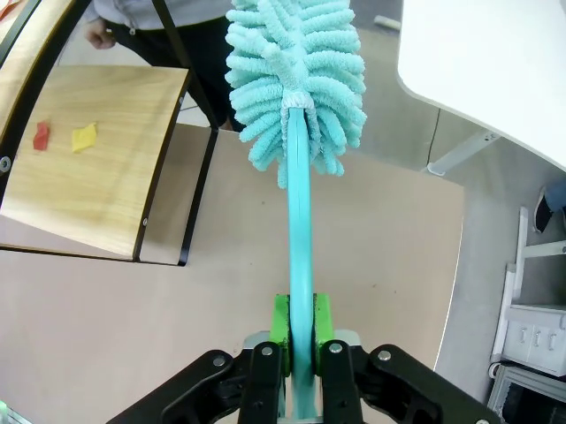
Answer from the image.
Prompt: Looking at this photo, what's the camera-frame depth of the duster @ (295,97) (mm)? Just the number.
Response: 133

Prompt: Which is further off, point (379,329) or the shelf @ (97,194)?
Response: point (379,329)

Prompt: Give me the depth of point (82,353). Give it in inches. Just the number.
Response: 17.4

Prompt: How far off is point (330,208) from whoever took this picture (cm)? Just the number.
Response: 47.3

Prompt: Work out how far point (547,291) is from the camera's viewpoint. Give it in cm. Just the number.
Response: 114.3

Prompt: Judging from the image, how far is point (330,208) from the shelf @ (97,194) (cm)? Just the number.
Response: 32.4

